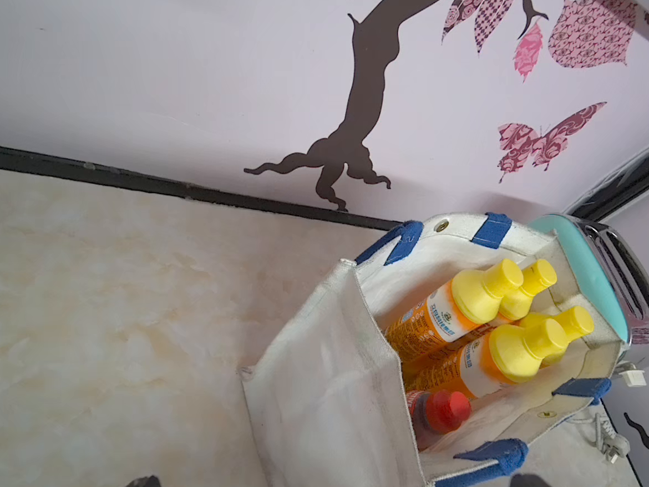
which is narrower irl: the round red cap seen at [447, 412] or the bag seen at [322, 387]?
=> the round red cap
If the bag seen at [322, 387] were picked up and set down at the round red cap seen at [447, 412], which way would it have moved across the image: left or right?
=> right
